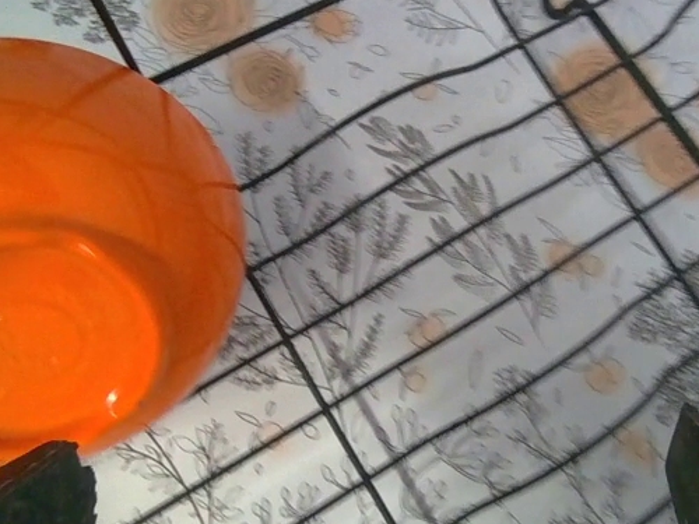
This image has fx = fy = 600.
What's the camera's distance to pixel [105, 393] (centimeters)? 13.5
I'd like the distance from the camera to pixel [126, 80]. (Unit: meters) 0.153
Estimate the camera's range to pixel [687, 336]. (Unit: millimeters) 229
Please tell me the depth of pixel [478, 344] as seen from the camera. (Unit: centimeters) 22.4
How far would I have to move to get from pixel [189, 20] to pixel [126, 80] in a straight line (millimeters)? 110
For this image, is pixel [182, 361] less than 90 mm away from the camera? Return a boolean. False
